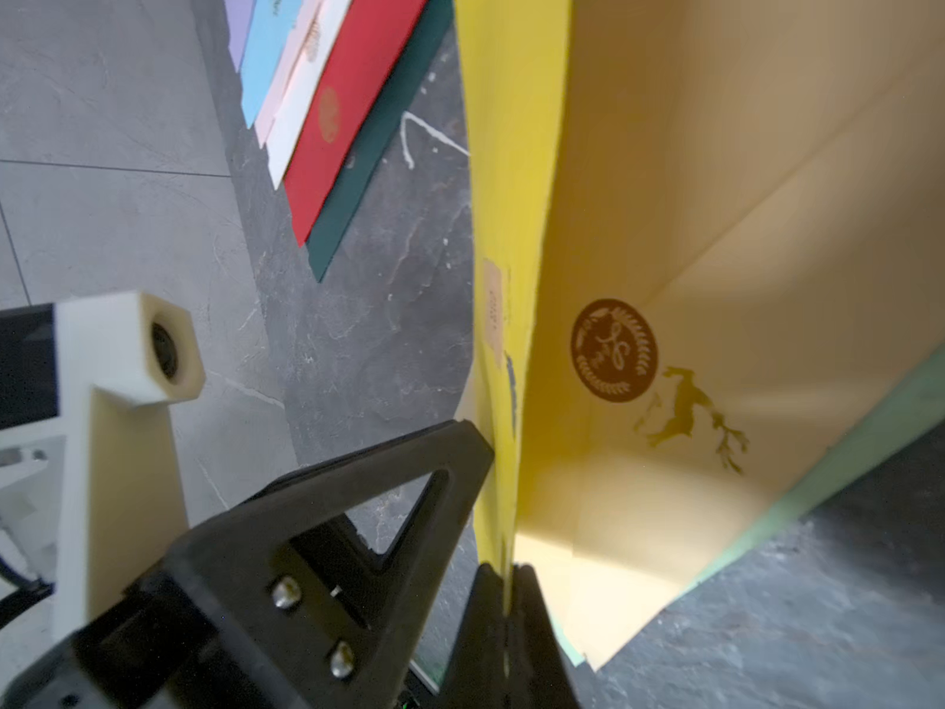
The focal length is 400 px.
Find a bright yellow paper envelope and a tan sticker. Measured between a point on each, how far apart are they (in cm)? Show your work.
Bright yellow paper envelope: pixel (763, 183), depth ~ 8.6 cm
Tan sticker: pixel (613, 338), depth ~ 12.0 cm
Difference across the image ~ 3.8 cm
Depth difference = 12.0 - 8.6 = 3.4 cm
Straight-line distance = sqrt(difference across the image**2 + depth difference**2) = sqrt(3.8**2 + 3.4**2) = 5.1 cm
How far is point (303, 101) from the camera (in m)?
0.24
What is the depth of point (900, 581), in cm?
8.3
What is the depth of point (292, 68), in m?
0.24
